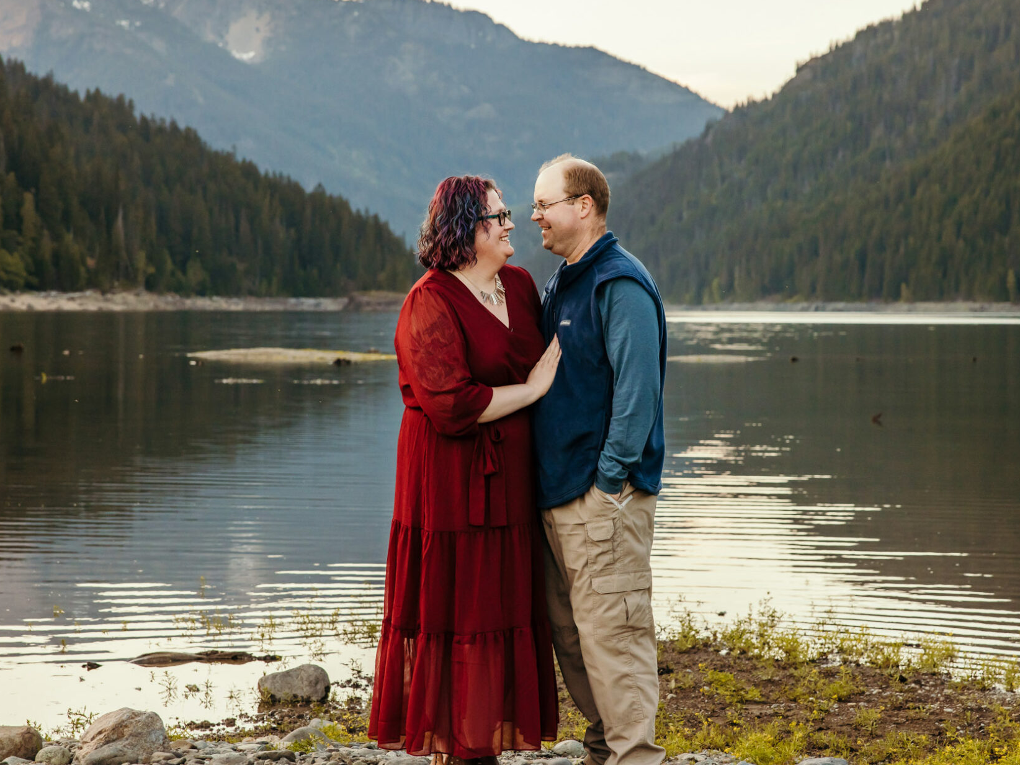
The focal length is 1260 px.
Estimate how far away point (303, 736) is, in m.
8.109
